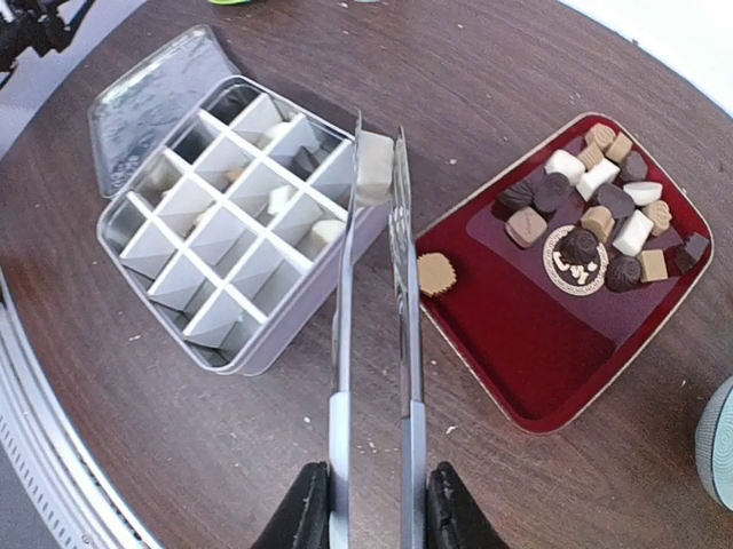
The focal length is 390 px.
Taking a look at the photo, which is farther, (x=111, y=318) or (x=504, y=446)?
(x=111, y=318)

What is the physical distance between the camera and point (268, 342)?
0.805 ft

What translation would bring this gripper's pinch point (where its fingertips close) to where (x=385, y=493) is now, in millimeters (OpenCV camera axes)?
(7, 102, 151)

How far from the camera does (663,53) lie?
1.049ft

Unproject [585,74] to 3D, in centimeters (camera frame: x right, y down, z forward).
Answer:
(21.8, -20.0, 32.0)

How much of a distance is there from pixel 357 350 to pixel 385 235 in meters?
0.089

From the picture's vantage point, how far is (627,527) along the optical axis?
20.9 centimetres

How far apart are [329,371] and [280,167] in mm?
150

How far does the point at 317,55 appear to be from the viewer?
0.359m

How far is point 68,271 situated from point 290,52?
33.6cm

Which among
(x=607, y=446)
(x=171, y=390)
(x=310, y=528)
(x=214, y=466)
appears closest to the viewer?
(x=310, y=528)

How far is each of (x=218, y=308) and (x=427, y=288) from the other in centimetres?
14.3

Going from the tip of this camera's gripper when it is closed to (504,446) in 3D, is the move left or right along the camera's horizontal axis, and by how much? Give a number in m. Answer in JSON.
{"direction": "right", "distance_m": 0.091}

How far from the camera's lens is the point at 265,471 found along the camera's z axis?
256 millimetres

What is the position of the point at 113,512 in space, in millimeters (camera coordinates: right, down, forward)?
(-238, 223, 253)

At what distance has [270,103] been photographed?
293 mm

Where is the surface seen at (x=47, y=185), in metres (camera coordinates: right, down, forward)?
(-0.417, -0.110, 0.368)

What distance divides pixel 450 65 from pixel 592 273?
23.3 centimetres

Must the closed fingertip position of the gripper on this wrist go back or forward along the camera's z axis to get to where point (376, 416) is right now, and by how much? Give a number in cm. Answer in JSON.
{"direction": "forward", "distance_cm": 16.8}

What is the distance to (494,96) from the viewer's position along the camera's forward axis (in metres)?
0.321

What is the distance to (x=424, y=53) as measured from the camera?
1.127 ft

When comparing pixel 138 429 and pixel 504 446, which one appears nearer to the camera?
pixel 504 446

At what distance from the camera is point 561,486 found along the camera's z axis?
0.228 m

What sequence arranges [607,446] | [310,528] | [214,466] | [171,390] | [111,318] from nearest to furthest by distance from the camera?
[310,528] → [607,446] → [214,466] → [171,390] → [111,318]

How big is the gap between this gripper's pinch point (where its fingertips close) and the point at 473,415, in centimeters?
18.0

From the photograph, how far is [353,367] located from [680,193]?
0.308 m
